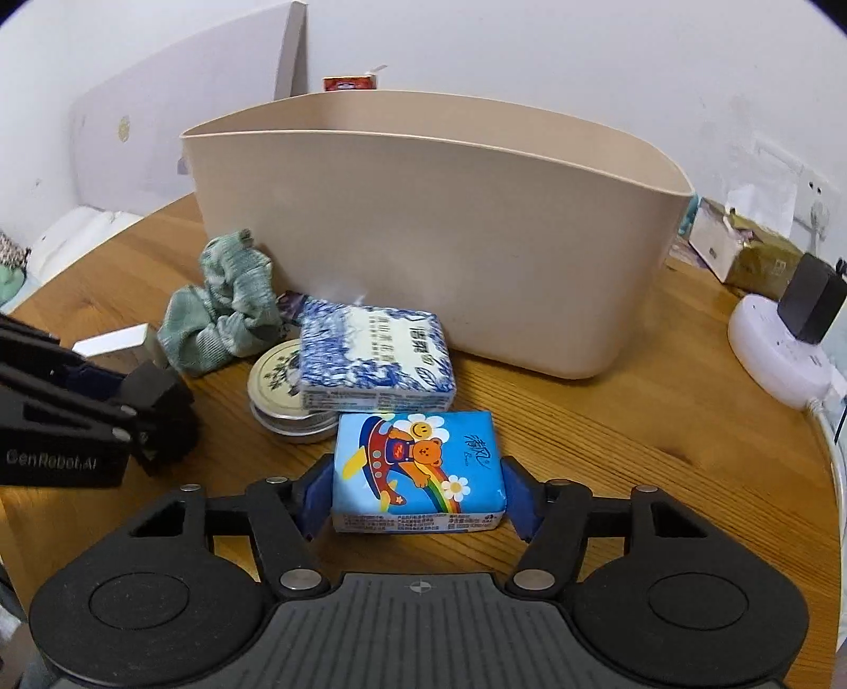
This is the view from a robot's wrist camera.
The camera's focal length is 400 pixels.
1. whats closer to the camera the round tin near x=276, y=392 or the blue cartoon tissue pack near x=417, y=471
The blue cartoon tissue pack.
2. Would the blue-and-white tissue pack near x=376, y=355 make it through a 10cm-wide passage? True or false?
True.
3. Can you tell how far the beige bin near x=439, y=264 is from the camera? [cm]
17.3cm.
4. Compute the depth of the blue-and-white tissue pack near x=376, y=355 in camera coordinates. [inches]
6.4in.
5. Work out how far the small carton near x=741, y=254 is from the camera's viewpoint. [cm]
29.0cm.
